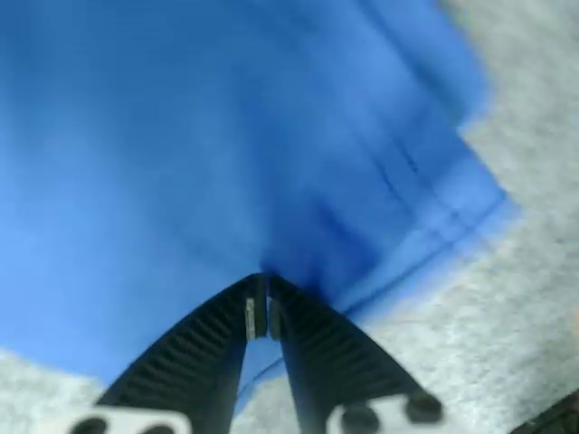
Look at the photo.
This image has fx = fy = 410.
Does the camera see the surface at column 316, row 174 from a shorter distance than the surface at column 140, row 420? no
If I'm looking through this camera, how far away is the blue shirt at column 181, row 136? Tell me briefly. Close to 12.2cm.
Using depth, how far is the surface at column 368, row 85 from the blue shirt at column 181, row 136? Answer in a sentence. I get 5.7cm.
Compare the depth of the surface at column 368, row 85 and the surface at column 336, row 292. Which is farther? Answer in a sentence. The surface at column 336, row 292 is further.
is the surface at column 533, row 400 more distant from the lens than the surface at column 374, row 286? yes
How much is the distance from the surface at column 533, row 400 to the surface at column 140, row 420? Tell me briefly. Around 21.6cm, point to point.
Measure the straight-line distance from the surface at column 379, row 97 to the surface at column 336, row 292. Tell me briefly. approx 7.3cm
